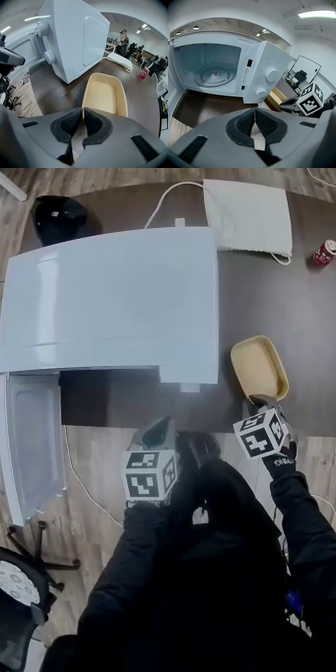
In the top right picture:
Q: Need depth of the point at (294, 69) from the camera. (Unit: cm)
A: 212.1 centimetres
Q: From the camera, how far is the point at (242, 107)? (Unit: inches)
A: 8.8 inches
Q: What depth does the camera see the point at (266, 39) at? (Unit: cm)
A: 341.5 centimetres
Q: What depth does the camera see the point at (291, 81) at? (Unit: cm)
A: 162.9 centimetres
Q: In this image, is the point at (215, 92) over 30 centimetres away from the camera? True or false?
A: false
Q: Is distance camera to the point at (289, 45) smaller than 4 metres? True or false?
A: true
